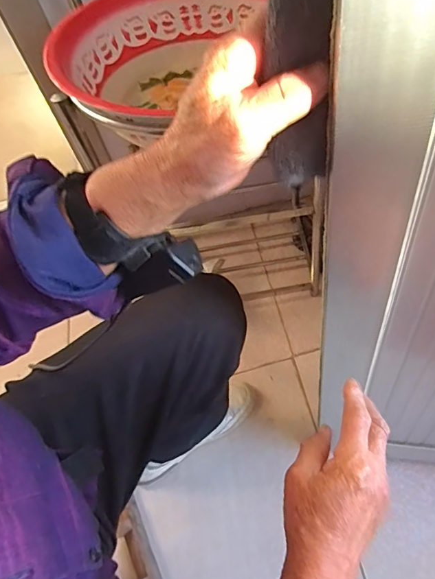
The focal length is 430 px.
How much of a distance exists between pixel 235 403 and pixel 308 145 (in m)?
0.695

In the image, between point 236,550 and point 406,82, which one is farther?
point 236,550

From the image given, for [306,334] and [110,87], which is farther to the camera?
[306,334]

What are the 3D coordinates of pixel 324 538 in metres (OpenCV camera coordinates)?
(0.081, 0.181, 0.300)

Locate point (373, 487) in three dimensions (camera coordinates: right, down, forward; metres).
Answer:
(0.123, 0.153, 0.311)

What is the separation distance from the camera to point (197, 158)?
0.890 feet

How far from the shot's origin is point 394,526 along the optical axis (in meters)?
0.741

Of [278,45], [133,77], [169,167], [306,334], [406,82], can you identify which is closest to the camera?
[406,82]

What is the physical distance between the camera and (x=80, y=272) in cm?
34.2

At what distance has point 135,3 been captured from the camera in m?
0.767

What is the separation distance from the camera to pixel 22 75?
1.989 m

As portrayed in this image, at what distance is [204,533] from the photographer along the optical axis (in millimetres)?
838

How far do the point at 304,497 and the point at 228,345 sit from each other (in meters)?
0.255

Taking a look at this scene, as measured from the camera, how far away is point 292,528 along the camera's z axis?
1.034 feet

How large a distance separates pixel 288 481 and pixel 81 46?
0.698m

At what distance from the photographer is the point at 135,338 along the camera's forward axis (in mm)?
528

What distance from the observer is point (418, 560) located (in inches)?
27.82

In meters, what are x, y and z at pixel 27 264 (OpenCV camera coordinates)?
(-0.119, -0.017, 0.318)

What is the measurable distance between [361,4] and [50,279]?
0.853 feet

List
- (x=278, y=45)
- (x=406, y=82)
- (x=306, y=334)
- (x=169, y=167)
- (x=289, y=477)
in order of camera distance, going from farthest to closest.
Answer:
1. (x=306, y=334)
2. (x=289, y=477)
3. (x=169, y=167)
4. (x=278, y=45)
5. (x=406, y=82)

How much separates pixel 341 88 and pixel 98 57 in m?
0.635

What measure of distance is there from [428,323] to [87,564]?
0.362 meters

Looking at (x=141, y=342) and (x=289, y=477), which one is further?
(x=141, y=342)
